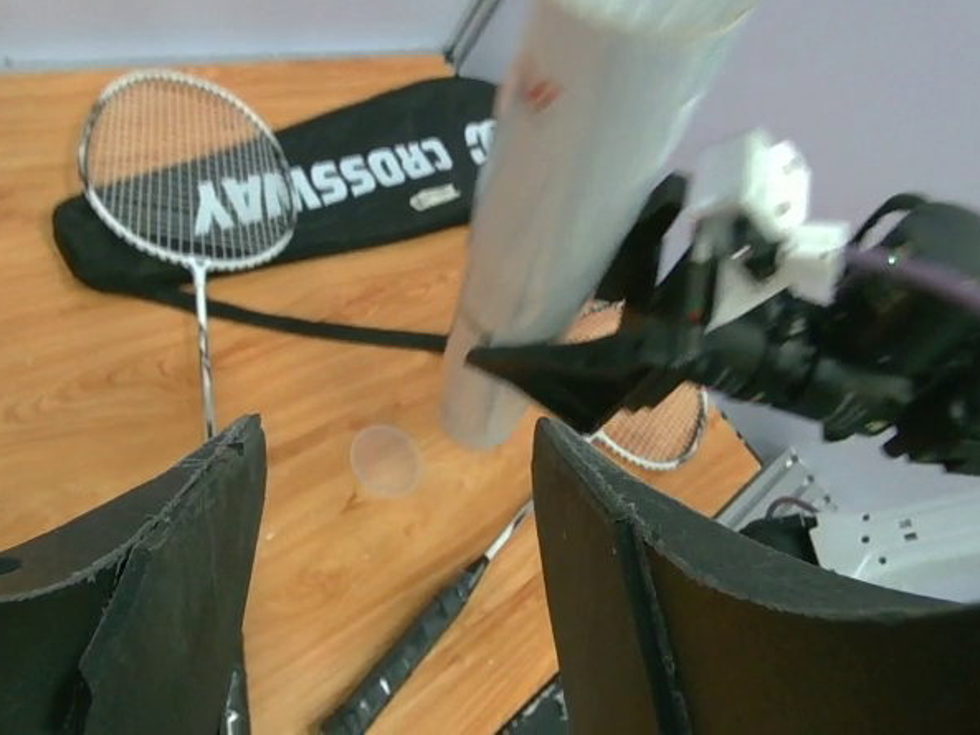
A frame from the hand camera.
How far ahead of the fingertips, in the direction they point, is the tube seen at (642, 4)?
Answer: Roughly 11.2 cm
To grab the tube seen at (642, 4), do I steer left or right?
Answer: Right
